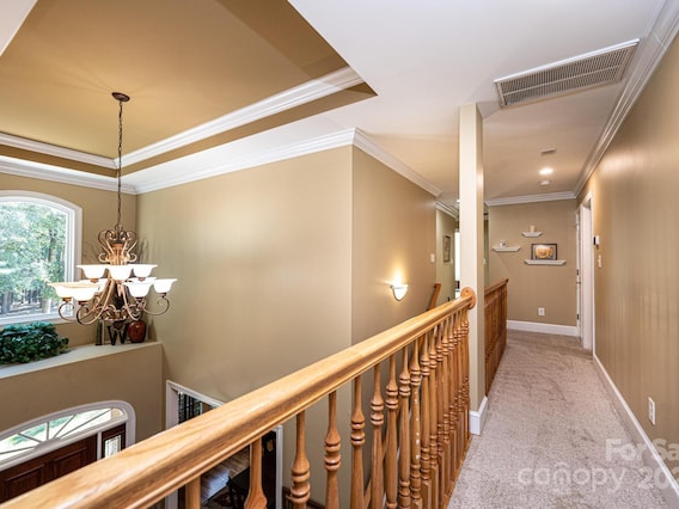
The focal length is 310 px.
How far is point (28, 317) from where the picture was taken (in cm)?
374

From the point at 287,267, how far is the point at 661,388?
278cm

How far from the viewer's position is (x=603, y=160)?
3.02m

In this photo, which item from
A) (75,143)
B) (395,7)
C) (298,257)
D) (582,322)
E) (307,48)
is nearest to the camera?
(395,7)

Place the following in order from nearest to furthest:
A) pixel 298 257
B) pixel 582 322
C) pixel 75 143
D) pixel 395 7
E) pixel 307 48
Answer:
pixel 395 7, pixel 307 48, pixel 298 257, pixel 75 143, pixel 582 322

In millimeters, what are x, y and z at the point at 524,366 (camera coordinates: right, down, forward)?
(2135, 1290, 3478)

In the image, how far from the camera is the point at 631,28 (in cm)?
151

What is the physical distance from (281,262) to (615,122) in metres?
3.10

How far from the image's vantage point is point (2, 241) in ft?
11.7

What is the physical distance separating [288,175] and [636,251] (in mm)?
2844

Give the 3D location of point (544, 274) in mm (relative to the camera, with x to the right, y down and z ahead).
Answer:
(3571, 343, 5234)

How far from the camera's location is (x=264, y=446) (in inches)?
152

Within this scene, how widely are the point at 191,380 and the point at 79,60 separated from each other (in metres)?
3.46

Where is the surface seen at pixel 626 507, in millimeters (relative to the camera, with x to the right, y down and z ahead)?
(1443, 1268, 1499)

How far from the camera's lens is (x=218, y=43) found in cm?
189

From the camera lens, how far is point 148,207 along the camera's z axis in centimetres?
458

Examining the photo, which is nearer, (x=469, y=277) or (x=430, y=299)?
(x=469, y=277)

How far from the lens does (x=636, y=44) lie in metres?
1.60

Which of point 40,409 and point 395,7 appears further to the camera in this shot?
point 40,409

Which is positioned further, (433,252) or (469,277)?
(433,252)

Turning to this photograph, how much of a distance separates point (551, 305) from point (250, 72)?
5.60m

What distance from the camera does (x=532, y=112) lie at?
239 centimetres

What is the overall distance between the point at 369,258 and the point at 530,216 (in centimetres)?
400
